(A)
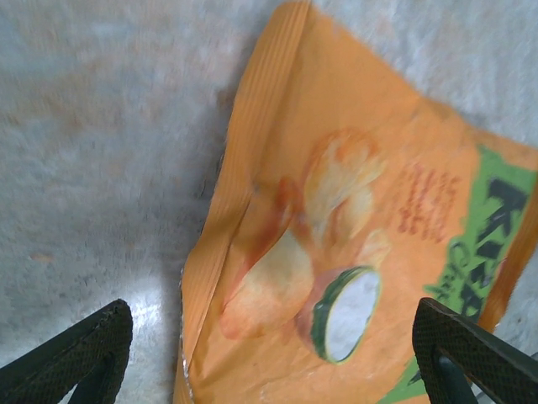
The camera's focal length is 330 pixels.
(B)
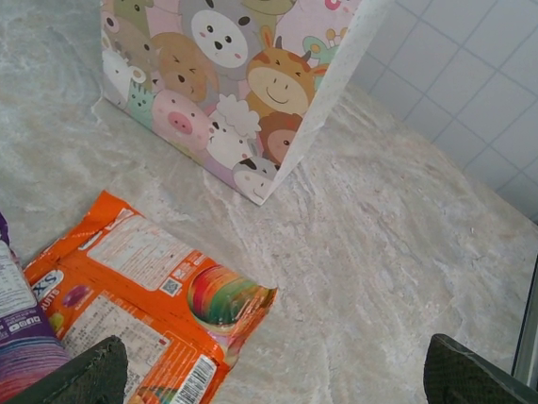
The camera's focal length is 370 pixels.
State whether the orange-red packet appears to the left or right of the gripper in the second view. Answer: Left.
